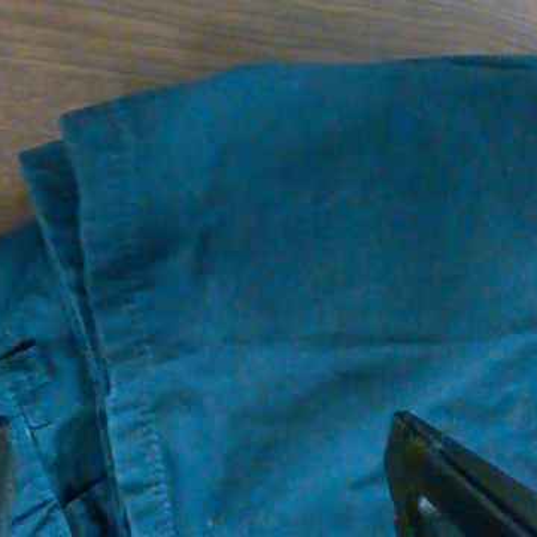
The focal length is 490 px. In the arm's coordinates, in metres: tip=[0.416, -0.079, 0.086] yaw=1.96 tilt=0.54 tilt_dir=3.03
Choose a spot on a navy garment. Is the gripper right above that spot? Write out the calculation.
Navy garment: at (281, 276)
Where the gripper would land: (137, 366)
Offset right in the picture ≈ 0.057 m
Offset up in the picture ≈ 0.033 m
Picture right, in the arm's axes = (cos(yaw), sin(yaw)) = (cos(1.96), sin(1.96)) = (-0.379, 0.925)
Picture up, in the arm's axes = (-sin(yaw), cos(yaw)) = (-0.925, -0.379)
Move = offset right × picture right + offset up × picture up = 0.057 × (-0.379, 0.925) + 0.033 × (-0.925, -0.379) = (-0.052, 0.040) m
New position = tip + move = (0.416, -0.079) + (-0.052, 0.040) = (0.364, -0.039) m
Distance to move = √((-0.052)² + 0.040²) = 0.066 m
Lined up (within 0.02 m)? 0.066 ≥ 0.02, so no
